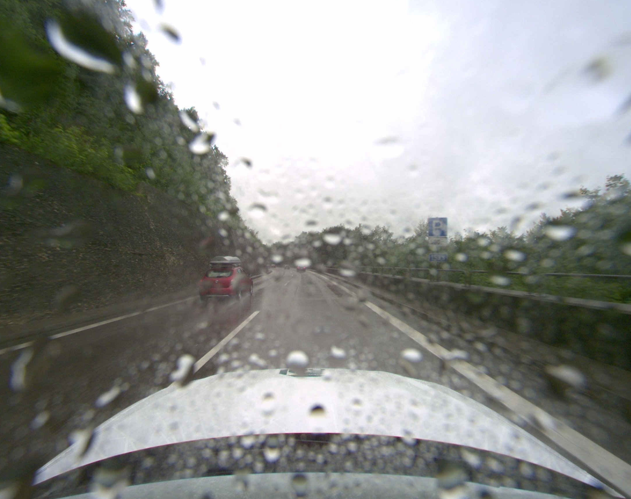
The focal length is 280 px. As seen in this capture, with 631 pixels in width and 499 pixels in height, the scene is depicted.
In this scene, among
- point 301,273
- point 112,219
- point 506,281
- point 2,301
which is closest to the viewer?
point 2,301

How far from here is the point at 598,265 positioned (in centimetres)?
1793

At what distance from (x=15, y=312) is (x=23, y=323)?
0.34 m

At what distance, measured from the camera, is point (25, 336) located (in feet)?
19.2

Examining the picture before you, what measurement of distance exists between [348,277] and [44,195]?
20.4m

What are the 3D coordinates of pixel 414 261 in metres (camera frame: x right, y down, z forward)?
(3.19, 0.40, 9.38)

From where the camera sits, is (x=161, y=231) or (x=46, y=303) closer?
(x=46, y=303)

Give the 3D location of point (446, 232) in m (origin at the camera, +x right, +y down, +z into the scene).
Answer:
(4.11, -0.51, 9.19)

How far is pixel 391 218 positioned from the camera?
950 cm

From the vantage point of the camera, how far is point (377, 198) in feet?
31.5

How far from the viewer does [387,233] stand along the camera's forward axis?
372 inches

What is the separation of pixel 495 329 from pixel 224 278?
8507mm

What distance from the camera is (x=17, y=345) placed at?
5.14m

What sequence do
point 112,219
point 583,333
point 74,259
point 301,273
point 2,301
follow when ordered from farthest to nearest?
1. point 301,273
2. point 112,219
3. point 74,259
4. point 2,301
5. point 583,333

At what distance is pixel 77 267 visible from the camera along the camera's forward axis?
28.9ft

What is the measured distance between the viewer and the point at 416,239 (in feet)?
30.8

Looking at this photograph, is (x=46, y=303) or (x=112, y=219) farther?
(x=112, y=219)

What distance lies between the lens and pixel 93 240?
9961mm

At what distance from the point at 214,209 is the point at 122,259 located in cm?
2027

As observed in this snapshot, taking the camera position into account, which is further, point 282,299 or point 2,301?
point 282,299

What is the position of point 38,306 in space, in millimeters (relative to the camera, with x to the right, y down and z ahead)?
(-7495, 1515, 7064)

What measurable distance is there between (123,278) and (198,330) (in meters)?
4.00

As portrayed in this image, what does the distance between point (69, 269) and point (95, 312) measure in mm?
1580
